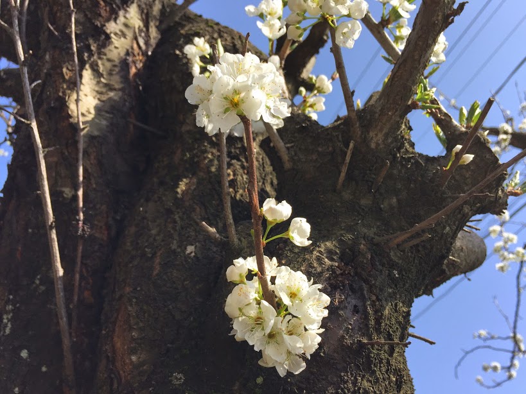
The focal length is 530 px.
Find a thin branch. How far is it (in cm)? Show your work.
Position in the image: (223, 174)
Edges: (214, 43), (233, 248)
Span in the image = √((233 − 214)² + (248 − 43)²) = 206 px
True span ≈ 11.8 cm
Depth = focal length × true span / span in the image = 530 × 11.8 / 206 = 30.4 cm
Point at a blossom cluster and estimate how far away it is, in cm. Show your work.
Position in the image: (291, 301)
Edges: (271, 199), (281, 376)
Span in the image = √((281 − 271)² + (376 − 199)²) = 177 px
True span ≈ 8.4 cm
Depth = focal length × true span / span in the image = 530 × 8.4 / 177 = 25.2 cm
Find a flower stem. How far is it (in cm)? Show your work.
Position in the image: (257, 210)
Edges: (243, 115), (274, 308)
Span in the image = √((274 − 243)² + (308 − 115)²) = 195 px
True span ≈ 8.6 cm
Depth = focal length × true span / span in the image = 530 × 8.6 / 195 = 23.4 cm
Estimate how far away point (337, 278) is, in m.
0.305
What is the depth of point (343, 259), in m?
0.316
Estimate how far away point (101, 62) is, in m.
0.413
